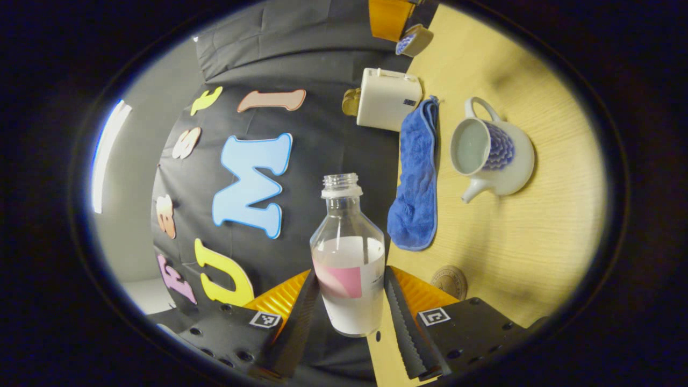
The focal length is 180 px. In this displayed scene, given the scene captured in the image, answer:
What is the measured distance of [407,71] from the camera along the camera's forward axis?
490 millimetres

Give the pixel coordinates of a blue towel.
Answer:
(416, 183)

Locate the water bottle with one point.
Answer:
[348,269]

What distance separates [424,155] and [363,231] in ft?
0.960

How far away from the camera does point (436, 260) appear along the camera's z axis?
9.99 inches

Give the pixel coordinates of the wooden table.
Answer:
(537, 231)

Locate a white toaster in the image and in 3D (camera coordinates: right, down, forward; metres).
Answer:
(384, 98), at (0.099, -0.281, 0.362)

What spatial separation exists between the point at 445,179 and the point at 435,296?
26.3 centimetres

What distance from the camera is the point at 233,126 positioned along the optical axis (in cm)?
55.0

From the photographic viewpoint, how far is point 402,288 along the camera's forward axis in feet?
0.319

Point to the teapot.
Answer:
[492,153]

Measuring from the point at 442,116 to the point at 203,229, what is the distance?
2.855ft

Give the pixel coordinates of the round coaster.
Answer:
(449,280)

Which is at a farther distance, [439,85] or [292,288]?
[439,85]

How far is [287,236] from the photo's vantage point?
500 mm

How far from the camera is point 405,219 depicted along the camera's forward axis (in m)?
0.349

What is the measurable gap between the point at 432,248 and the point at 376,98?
0.408m

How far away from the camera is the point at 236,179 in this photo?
0.520m

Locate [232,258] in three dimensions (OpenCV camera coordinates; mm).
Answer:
(-413, 261, 493)

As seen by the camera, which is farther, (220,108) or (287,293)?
(220,108)

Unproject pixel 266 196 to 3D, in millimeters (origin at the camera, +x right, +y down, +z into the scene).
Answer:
(-252, 1, 509)

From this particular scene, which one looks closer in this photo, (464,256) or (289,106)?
(464,256)

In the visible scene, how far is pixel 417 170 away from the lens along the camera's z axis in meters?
0.347
